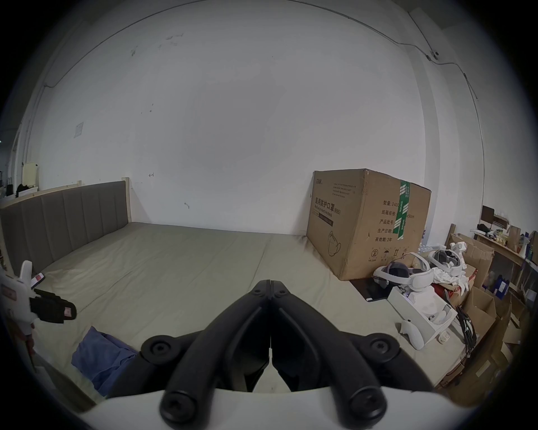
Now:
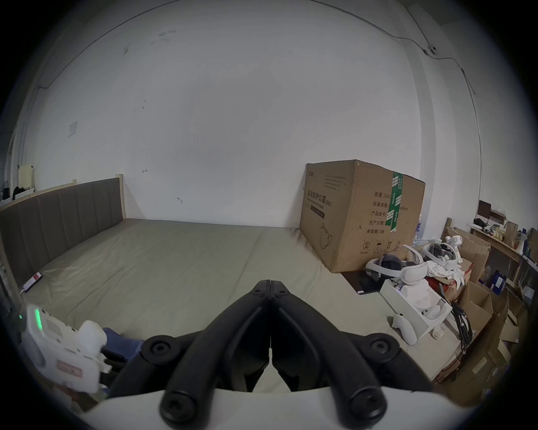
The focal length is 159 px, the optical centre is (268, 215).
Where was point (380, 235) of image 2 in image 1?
[388, 242]
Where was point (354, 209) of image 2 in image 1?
[363, 218]
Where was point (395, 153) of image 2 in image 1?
[401, 161]
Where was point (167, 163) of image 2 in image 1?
[174, 167]
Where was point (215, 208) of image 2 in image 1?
[223, 214]
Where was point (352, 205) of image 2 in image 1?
[362, 213]
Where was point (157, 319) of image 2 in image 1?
[166, 326]
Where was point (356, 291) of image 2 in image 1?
[365, 298]
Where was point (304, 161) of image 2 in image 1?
[311, 169]
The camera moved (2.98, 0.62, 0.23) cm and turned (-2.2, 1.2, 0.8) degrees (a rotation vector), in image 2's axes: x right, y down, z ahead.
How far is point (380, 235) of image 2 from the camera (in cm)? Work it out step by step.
Same point in image 1: (388, 242)
Lens distortion: too large to triangulate
Estimated depth ≈ 62.0 cm
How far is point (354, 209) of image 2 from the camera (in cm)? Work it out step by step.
Same point in image 1: (363, 218)
Lens distortion: too large to triangulate
Estimated depth ≈ 57.7 cm
